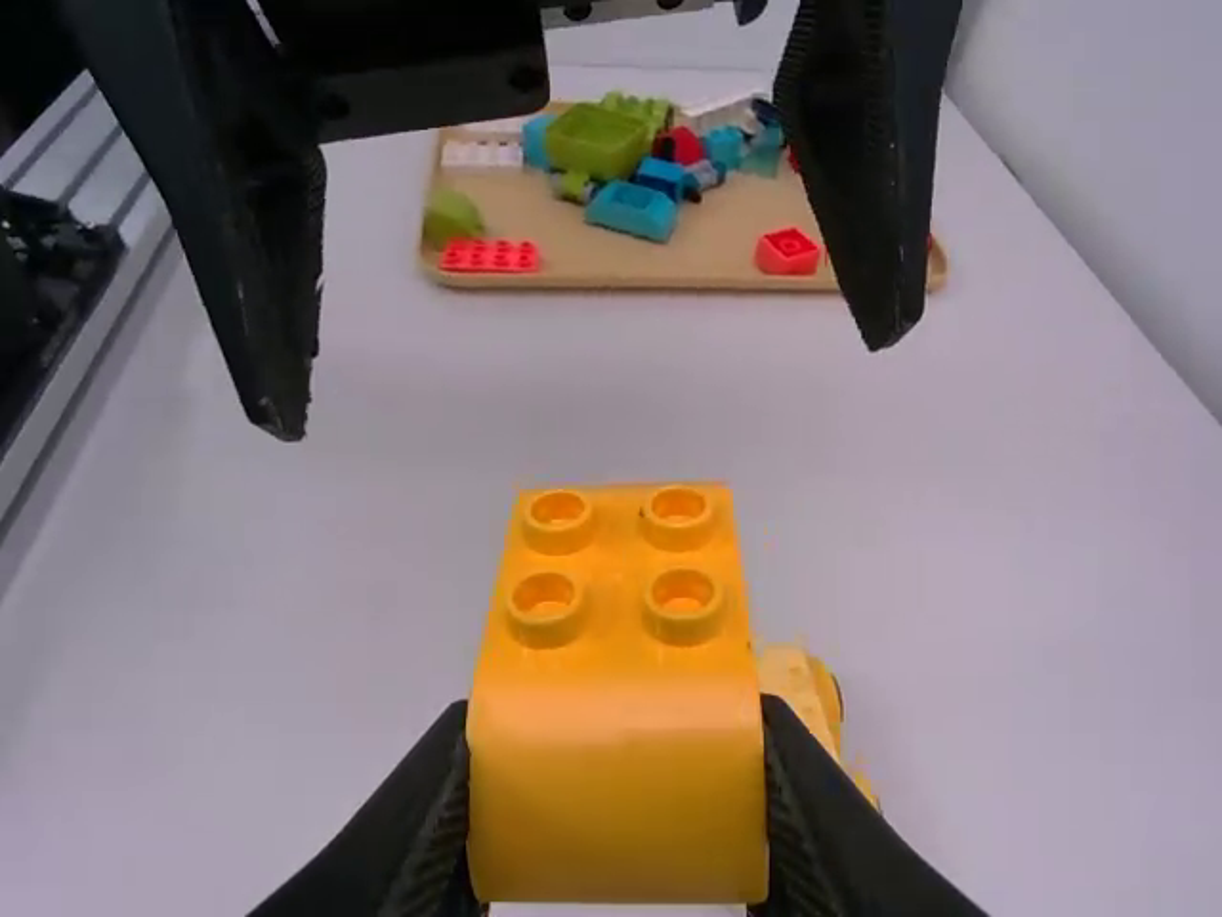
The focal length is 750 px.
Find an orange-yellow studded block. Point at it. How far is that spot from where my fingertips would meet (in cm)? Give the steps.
Where the fingertips would meet: at (618, 742), depth ~ 9.5 cm
Orange-yellow studded block: at (617, 730), depth ~ 7.9 cm
Forward = object depth - fingertip depth = 7.9 - 9.5 = -1.6 cm
Right of the fingertips ~ 0.0 cm
Down from the fingertips ~ -0.7 cm
Straight-line distance = sqrt(forward**2 + right**2 + down**2) = sqrt((-1.6)**2 + 0.0**2 + (-0.7)**2) = 1.7 cm
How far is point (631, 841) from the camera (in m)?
0.077
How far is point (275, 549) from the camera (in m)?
0.359
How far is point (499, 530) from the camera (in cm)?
37.5
